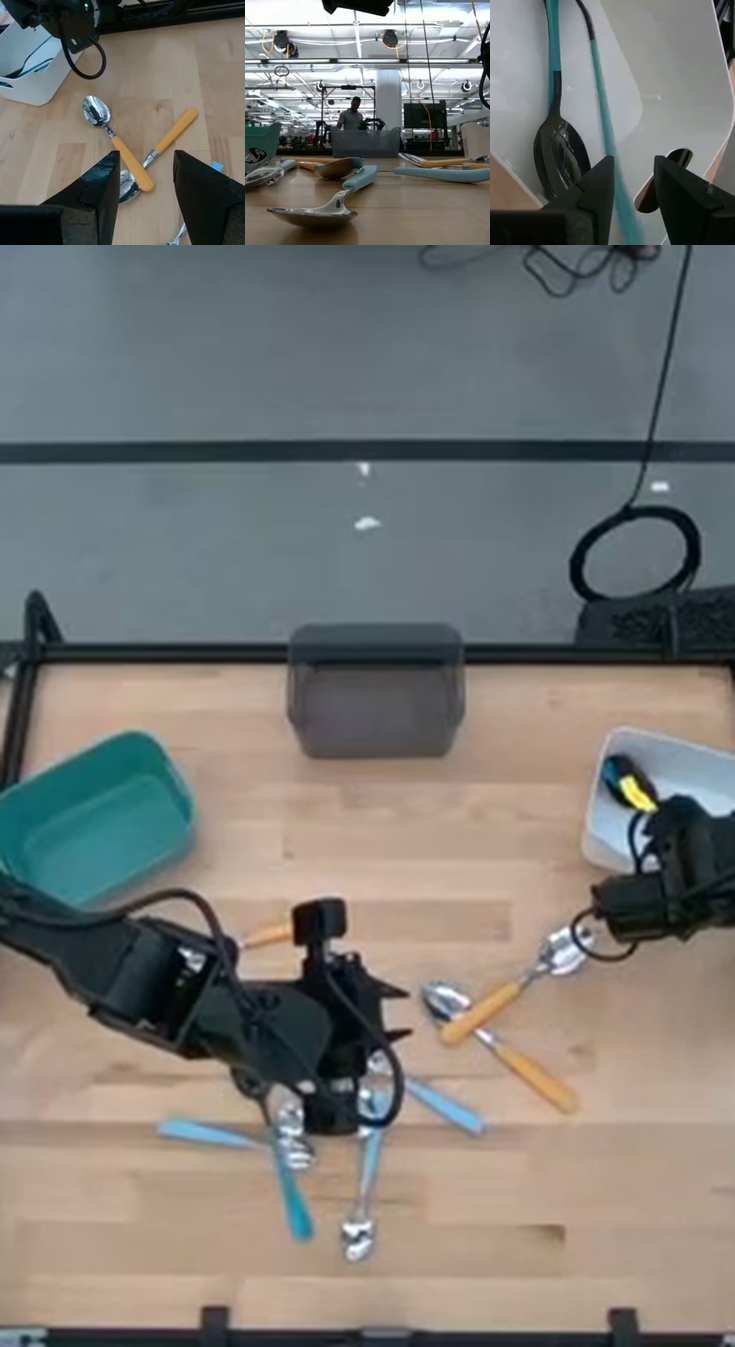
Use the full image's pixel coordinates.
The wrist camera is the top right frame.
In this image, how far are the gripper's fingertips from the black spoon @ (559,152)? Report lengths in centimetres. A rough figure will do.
Approximately 5 cm

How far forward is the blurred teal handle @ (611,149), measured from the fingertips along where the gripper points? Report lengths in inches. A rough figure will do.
Approximately 3 in

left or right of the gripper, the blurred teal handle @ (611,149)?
Left

